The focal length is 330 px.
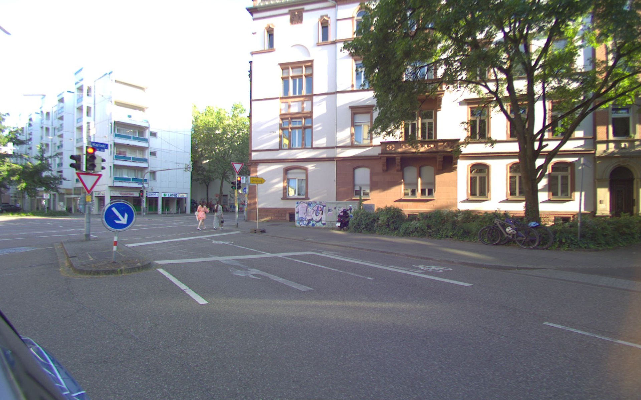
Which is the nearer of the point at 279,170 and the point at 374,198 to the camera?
the point at 374,198

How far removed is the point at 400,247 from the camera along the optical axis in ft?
40.0

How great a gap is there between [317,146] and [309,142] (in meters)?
6.01

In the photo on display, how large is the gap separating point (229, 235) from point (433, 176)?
1443 centimetres

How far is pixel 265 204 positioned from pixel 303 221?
21.1 feet

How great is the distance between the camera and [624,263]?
874cm

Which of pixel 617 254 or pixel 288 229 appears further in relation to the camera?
pixel 288 229

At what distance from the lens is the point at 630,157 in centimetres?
2002

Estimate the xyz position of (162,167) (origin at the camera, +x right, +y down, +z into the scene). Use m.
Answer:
(-22.70, -4.56, 49.50)

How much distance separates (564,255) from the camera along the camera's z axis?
9850 millimetres

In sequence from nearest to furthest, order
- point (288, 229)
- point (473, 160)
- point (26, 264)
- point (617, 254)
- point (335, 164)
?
point (26, 264) < point (617, 254) < point (288, 229) < point (473, 160) < point (335, 164)

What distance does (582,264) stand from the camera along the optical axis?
8512 mm

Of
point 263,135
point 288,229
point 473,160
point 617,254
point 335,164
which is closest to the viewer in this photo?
point 617,254

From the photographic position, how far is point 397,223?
15.9 meters

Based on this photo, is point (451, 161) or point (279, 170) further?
point (279, 170)

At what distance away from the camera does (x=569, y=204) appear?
21.0 metres

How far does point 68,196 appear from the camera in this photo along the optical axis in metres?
48.9

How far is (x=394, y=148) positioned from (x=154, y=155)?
39.3 metres

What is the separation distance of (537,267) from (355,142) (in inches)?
711

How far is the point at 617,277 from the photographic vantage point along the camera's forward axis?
23.5 feet

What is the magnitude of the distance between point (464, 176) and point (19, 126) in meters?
87.9

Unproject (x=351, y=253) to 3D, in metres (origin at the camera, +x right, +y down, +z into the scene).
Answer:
(1.18, 1.76, 11.04)

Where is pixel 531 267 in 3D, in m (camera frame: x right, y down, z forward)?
(5.37, 1.67, 8.30)
